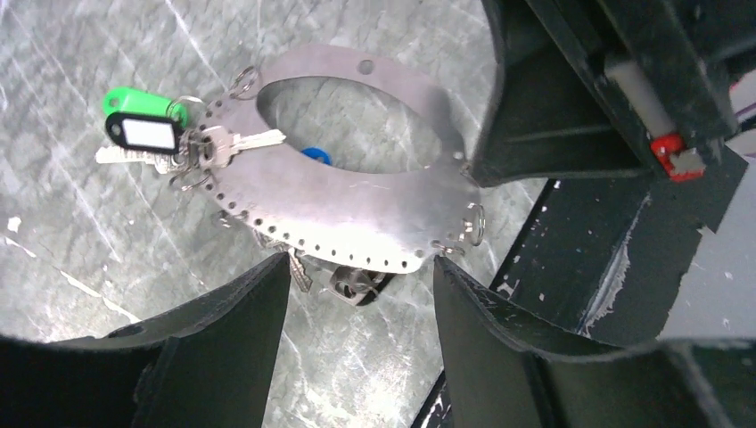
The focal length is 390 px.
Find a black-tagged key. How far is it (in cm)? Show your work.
Pixel: (143, 133)
Edge pixels: (141, 151), (145, 115)
Apparent size = sqrt((145 - 141)^2 + (151 - 115)^2) = 36 px
Actual size: about 1.9 cm
Depth = focal length * actual size / apparent size = 390 * 1.9 / 36 = 20.6 cm
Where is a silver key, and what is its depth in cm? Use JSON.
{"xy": [229, 143], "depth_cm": 21.6}
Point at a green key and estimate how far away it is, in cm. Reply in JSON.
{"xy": [124, 100], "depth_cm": 21.2}
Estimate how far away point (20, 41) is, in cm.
22.6
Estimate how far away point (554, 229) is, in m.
0.261
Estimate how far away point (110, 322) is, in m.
0.213
